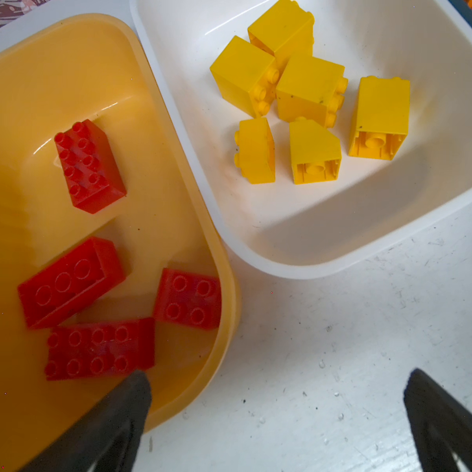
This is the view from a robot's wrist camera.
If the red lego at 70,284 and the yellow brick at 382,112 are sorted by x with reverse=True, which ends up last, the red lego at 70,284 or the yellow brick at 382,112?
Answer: the red lego
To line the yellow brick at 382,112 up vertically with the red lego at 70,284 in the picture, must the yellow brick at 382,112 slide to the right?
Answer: no
